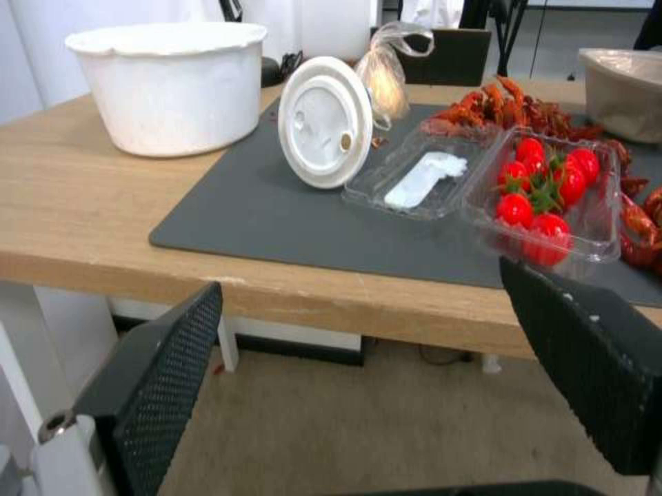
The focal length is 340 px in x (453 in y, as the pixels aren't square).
I'm about to grab the lidded cup at (x=324, y=124). How wide is it? [cm]
about 8.9 cm
the bagged bun at (x=382, y=76) vs the white bowl at (x=173, y=82), which is further away
the bagged bun
What is the distance between the camera and the lidded cup at (x=324, y=124)? [cm]
about 30.3 cm
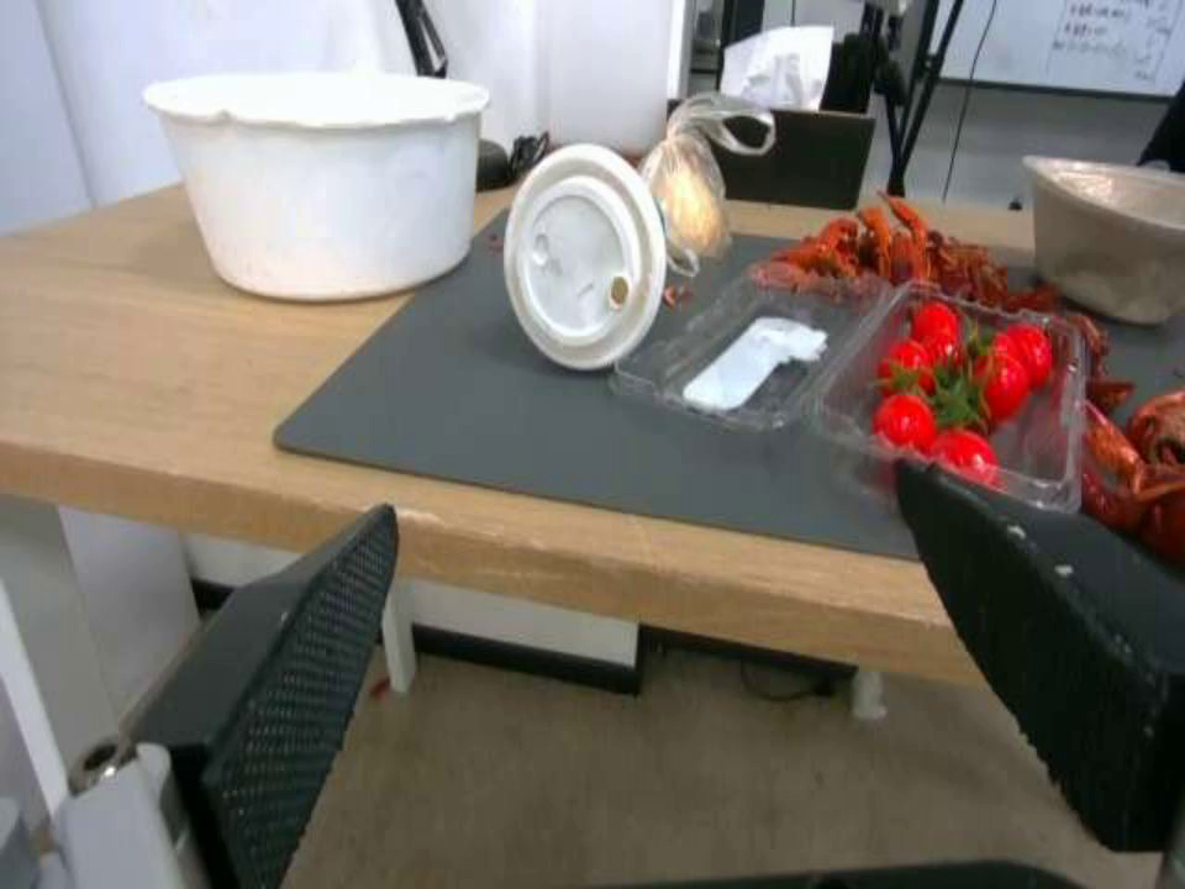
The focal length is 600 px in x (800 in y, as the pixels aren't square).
I'm about to grab the blue-white lidded cup at (x=584, y=256). How wide is it? [cm]
about 8.9 cm
What is the distance between the camera and the blue-white lidded cup at (x=584, y=256)? [cm]
about 31.7 cm
